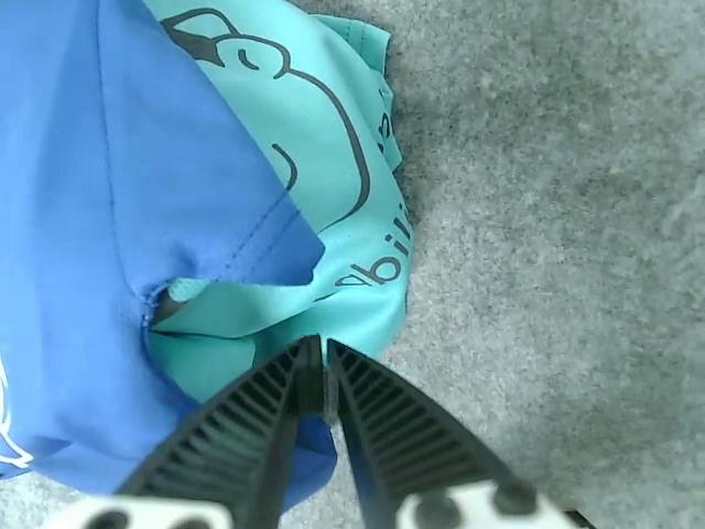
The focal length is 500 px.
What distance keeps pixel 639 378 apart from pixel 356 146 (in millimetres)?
179

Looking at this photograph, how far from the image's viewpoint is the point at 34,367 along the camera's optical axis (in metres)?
0.14

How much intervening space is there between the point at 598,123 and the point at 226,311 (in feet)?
0.57

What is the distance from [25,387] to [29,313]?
0.02 m

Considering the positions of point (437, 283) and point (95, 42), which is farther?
point (437, 283)

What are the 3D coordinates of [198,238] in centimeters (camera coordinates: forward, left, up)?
(11.6, 3.5, 0.6)

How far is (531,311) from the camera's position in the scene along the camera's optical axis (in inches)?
9.21

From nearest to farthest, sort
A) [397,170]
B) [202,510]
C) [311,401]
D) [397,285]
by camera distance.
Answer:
[202,510]
[311,401]
[397,285]
[397,170]

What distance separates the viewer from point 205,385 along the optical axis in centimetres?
16.9

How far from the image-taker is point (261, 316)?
18.3 cm

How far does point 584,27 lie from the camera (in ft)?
0.69

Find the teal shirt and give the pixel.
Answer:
(331,143)

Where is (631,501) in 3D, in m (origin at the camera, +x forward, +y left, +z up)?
(0.246, -0.139, -0.117)

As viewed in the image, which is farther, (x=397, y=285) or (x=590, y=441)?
(x=590, y=441)

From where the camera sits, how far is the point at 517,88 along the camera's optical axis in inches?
8.53

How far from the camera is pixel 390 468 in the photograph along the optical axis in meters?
0.08

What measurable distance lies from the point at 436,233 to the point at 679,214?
106 mm

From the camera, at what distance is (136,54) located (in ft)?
0.45
